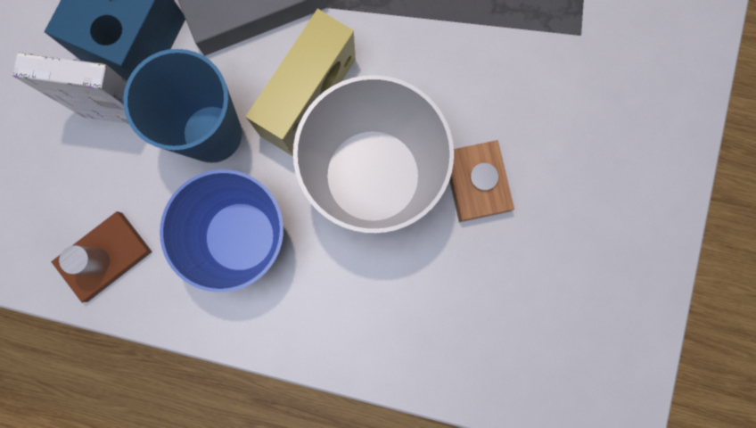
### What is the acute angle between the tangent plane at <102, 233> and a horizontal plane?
Roughly 0°

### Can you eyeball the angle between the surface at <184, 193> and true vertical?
Roughly 11°

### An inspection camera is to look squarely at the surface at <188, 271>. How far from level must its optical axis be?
Roughly 11°

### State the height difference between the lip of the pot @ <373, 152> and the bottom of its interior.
Roughly 9.5 centimetres

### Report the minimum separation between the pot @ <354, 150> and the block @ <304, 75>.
Roughly 1.6 centimetres

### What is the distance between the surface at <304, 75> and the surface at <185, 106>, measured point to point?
Roughly 11.7 centimetres

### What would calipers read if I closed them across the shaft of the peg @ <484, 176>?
Roughly 2.4 centimetres

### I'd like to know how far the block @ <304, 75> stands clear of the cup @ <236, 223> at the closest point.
Roughly 3.9 centimetres

